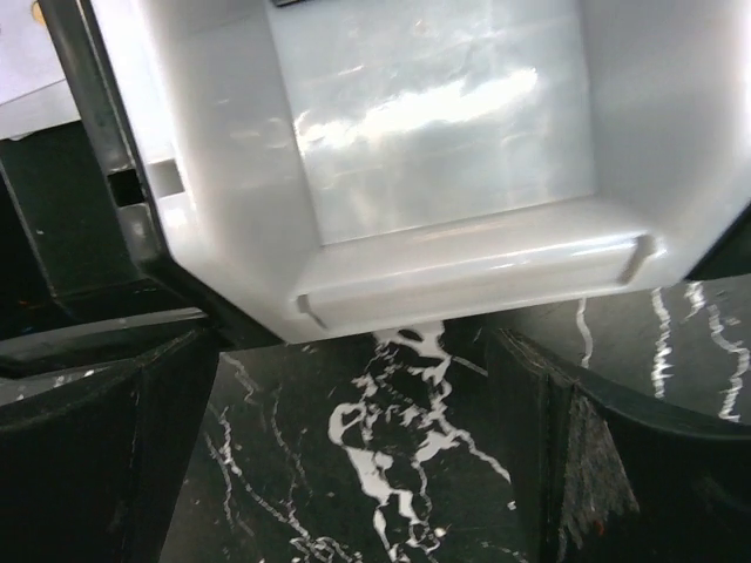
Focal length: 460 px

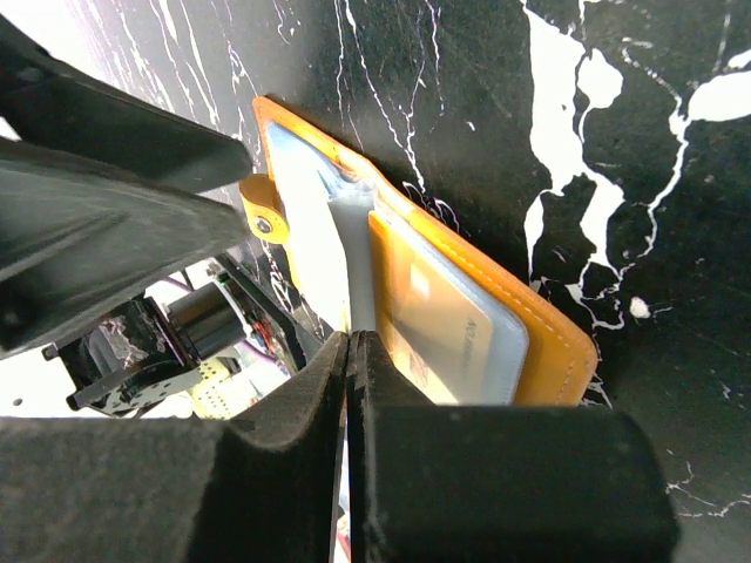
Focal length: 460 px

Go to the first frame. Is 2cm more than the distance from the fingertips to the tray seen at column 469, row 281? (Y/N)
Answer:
N
